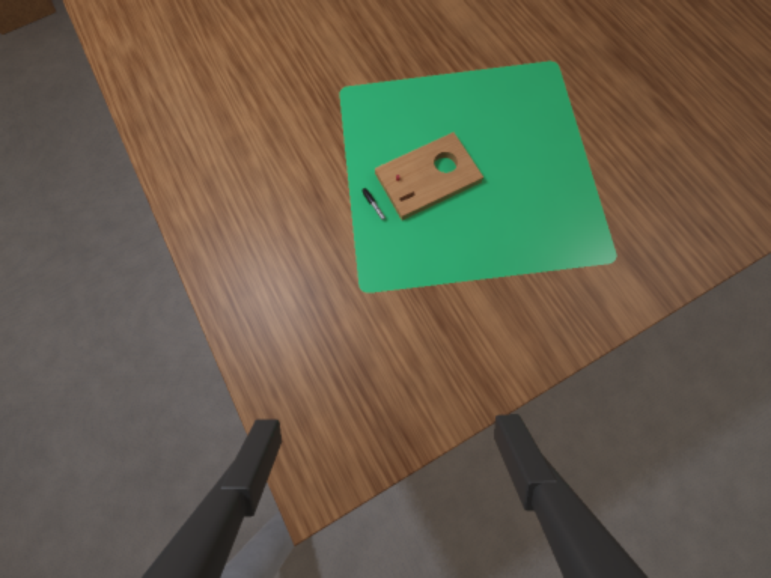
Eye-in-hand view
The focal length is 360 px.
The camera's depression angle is 75 deg.
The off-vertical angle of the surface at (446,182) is 89 deg.
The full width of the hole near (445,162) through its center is 0.03 meters.
